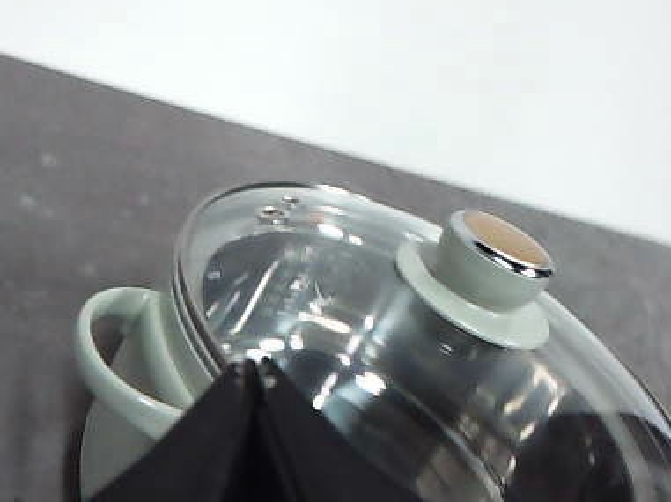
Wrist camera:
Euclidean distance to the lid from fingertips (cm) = 21.0
